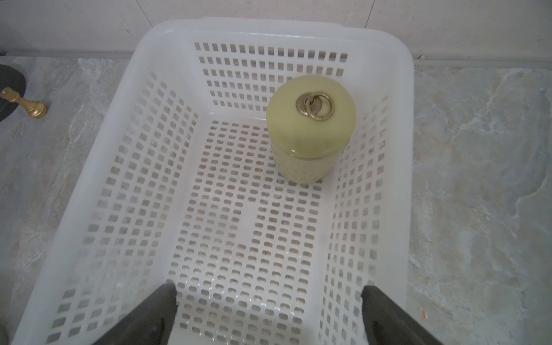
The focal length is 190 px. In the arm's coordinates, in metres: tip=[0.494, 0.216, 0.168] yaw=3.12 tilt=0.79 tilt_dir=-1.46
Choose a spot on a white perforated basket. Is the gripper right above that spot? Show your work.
White perforated basket: pixel (185, 210)
Going straight down, the gripper lands at: (284, 266)
Gap right in the picture ≈ -0.137 m
Gap up in the picture ≈ 0.066 m
Picture right, in the arm's axes = (cos(yaw), sin(yaw)) = (cos(3.12), sin(3.12)) = (-1.000, 0.022)
Picture up, in the arm's axes = (-sin(yaw), cos(yaw)) = (-0.022, -1.000)
Move = gap right × picture right + gap up × picture up = -0.137 × (-1.000, 0.022) + 0.066 × (-0.022, -1.000) = (0.136, -0.069) m
Goal = tip + move = (0.494, 0.216) + (0.136, -0.069) = (0.630, 0.147) m
Length of the move = √(0.136² + (-0.069)²) = 0.153 m
Lined up (within 0.02 m)? 0.153 ≥ 0.02, so no
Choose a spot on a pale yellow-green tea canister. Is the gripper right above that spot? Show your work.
Pale yellow-green tea canister: pixel (311, 113)
Going straight down, the gripper lands at: (284, 266)
Gap right in the picture ≈ 0.031 m
Gap up in the picture ≈ 0.122 m
Picture right, in the arm's axes = (cos(yaw), sin(yaw)) = (cos(3.12), sin(3.12)) = (-1.000, 0.022)
Picture up, in the arm's axes = (-sin(yaw), cos(yaw)) = (-0.022, -1.000)
Move = gap right × picture right + gap up × picture up = 0.031 × (-1.000, 0.022) + 0.122 × (-0.022, -1.000) = (-0.034, -0.121) m
Goal = tip + move = (0.494, 0.216) + (-0.034, -0.121) = (0.460, 0.095) m
Length of the move = √((-0.034)² + (-0.121)²) = 0.126 m
Lined up (within 0.02 m)? 0.126 ≥ 0.02, so no
